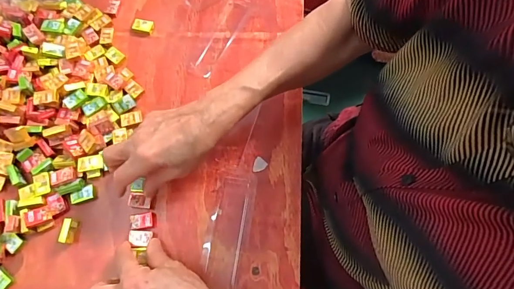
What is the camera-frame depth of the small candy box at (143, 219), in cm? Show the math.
Opposite edges: (130, 222), (153, 219)
Physical size parallel to the image plane ≈ 2.6 cm
Apparent size = √((153 - 130)² + (222 - 219)²) = 23 px
Focal length ≈ 350 px
Depth = focal length · physical size / apparent size = 350 · 2.6 / 23 = 39.6 cm
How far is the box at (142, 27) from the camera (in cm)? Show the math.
Opposite edges: (131, 24), (153, 28)
Physical size parallel to the image plane ≈ 3.1 cm
Apparent size = √((153 - 131)² + (28 - 24)²) = 22 px
Depth = focal length · physical size / apparent size = 350 · 3.1 / 22 = 49.3 cm
